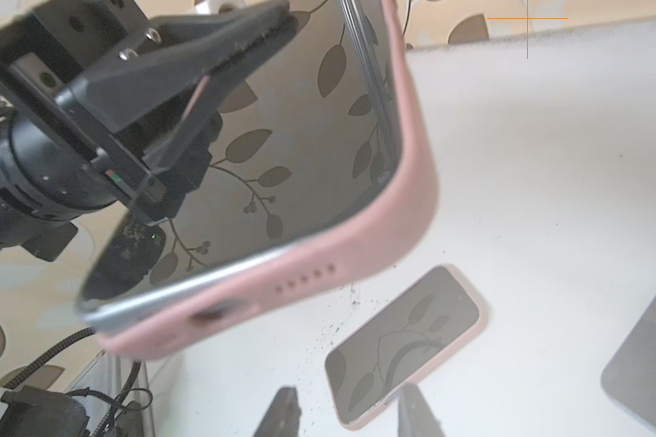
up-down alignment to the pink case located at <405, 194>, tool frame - 66 mm up
